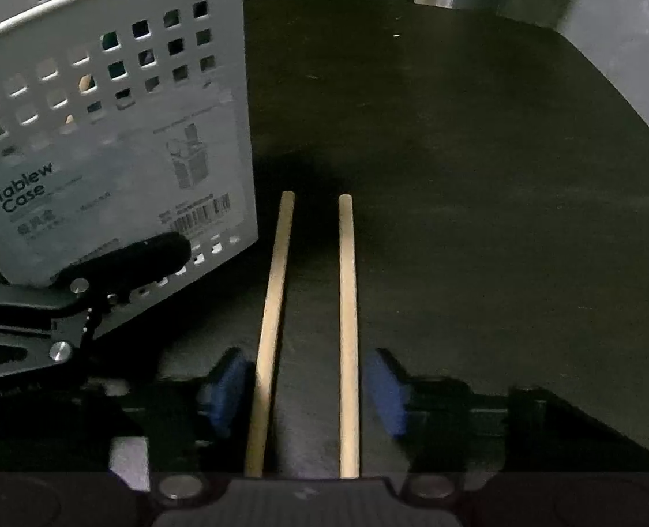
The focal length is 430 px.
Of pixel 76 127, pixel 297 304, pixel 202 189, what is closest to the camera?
pixel 76 127

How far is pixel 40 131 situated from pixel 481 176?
0.768 ft

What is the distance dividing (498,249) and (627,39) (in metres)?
0.366

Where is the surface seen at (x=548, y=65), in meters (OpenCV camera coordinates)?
(0.241, -0.210, 0.377)

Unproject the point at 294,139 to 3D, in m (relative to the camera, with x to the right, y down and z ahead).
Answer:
(-0.019, -0.078, 0.261)

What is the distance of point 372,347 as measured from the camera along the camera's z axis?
0.177 meters

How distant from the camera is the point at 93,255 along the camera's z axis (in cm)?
13.3

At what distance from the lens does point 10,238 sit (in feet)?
0.345

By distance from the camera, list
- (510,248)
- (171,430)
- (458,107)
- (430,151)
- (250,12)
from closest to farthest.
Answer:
1. (171,430)
2. (510,248)
3. (430,151)
4. (458,107)
5. (250,12)

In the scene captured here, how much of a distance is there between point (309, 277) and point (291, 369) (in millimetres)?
46

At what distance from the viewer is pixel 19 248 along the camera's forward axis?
0.361 ft

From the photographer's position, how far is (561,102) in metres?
0.325

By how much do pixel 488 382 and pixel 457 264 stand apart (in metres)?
0.063

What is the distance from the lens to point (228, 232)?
0.577 ft

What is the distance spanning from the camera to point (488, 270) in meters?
0.205

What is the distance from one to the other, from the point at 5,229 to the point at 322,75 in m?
0.271

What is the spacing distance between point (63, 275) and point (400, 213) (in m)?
0.165

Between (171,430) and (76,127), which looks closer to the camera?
(171,430)

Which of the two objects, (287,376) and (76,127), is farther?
(287,376)

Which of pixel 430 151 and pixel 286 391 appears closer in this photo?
pixel 286 391

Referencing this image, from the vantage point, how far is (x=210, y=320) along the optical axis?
179 millimetres

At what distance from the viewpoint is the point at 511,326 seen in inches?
7.28

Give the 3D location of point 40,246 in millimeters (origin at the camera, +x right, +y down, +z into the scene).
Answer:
(-90, -5, 115)
